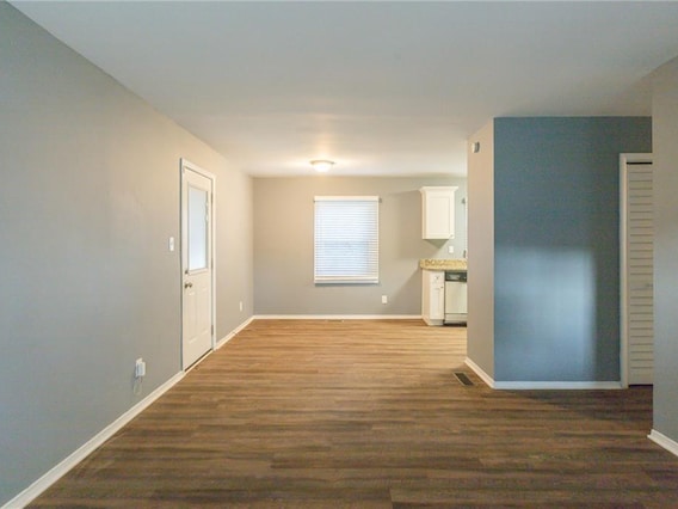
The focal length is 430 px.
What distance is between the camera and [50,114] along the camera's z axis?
237cm

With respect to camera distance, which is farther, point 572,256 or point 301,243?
point 301,243

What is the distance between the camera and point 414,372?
439cm

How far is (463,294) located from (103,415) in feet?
17.6

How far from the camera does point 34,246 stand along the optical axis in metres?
2.24

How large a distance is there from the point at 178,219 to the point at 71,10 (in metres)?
2.29

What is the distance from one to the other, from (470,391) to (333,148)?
3.06 meters

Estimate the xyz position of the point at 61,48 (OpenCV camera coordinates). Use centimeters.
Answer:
(-158, -117, 246)

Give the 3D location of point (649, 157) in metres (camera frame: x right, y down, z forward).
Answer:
(2.79, -0.87, 3.82)

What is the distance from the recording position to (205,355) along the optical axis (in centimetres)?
505

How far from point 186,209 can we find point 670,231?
4085 mm

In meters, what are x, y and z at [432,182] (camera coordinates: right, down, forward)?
(1.65, -1.27, 7.54)

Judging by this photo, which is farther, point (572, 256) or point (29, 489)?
point (572, 256)

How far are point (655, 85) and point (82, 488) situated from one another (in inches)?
169

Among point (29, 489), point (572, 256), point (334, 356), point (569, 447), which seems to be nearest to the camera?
point (29, 489)

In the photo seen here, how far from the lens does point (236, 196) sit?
6.51 metres

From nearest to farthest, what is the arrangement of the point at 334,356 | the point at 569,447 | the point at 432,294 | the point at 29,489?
the point at 29,489, the point at 569,447, the point at 334,356, the point at 432,294

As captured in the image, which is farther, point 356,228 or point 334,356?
point 356,228

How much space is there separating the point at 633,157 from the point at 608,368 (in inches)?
75.2

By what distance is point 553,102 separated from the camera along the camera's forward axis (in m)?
3.47

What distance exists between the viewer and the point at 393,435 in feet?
9.62

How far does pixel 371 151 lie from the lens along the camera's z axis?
527cm

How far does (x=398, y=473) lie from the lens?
8.04ft
